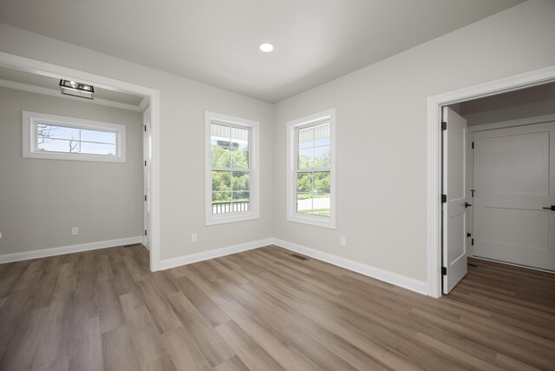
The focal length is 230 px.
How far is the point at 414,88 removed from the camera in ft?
8.79

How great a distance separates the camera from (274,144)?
15.4 ft

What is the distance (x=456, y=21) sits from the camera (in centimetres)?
222

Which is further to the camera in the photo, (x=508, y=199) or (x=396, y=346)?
(x=508, y=199)

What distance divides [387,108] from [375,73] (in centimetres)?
52

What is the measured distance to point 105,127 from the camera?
4441mm

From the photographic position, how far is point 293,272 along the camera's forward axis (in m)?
3.25

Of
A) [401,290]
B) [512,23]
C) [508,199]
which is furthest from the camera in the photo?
[508,199]

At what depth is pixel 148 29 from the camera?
2391 millimetres

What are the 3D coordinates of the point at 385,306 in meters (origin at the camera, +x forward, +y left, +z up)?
(2.34, -1.11, -1.24)

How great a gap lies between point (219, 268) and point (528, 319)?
3428mm

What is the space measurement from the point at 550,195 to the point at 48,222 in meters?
7.90

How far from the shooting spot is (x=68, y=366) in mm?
1572

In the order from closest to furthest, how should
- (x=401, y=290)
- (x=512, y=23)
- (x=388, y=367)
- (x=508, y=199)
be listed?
1. (x=388, y=367)
2. (x=512, y=23)
3. (x=401, y=290)
4. (x=508, y=199)

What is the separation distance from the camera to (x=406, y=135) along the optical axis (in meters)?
2.75

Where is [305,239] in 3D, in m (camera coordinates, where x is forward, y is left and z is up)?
(4.05, -0.50, -0.95)

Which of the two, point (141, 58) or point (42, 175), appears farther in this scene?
point (42, 175)

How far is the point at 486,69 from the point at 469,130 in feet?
7.37

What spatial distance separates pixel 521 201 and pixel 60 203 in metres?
7.61

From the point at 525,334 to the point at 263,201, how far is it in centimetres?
367

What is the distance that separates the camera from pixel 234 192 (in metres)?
4.29

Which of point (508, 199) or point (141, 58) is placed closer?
point (141, 58)

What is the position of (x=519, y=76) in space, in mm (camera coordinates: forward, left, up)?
(2021, -2140, 968)
